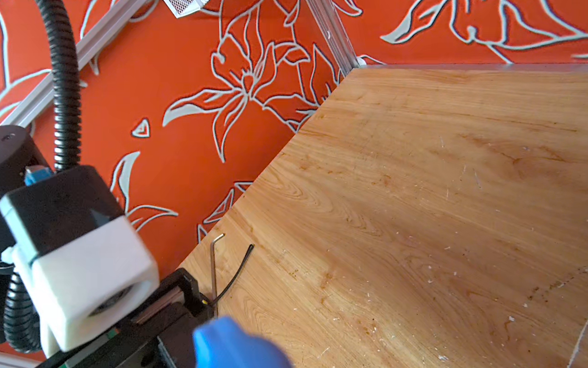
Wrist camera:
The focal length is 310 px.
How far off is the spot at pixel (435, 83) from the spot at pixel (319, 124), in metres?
0.236 metres
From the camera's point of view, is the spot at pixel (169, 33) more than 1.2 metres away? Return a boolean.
false
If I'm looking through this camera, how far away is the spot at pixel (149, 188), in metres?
0.644 metres
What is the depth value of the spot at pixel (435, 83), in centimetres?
62.8 centimetres
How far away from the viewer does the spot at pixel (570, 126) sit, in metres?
0.455 metres
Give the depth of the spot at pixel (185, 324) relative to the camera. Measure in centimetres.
14.7 centimetres
